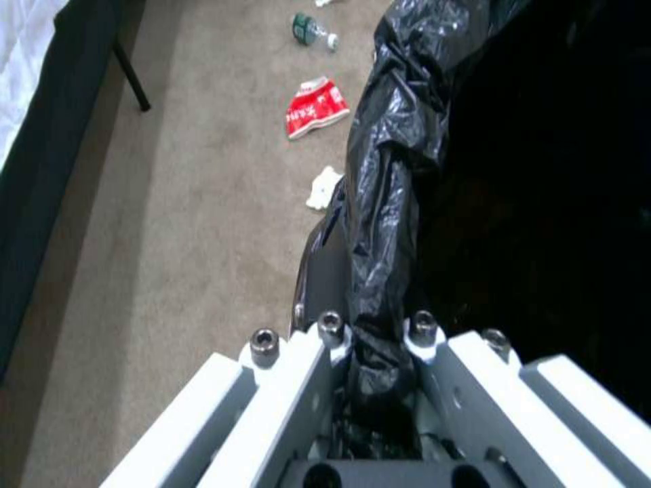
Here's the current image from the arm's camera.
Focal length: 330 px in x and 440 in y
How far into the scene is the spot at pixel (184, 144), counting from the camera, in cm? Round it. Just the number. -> 85
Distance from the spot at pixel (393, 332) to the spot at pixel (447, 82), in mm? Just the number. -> 64
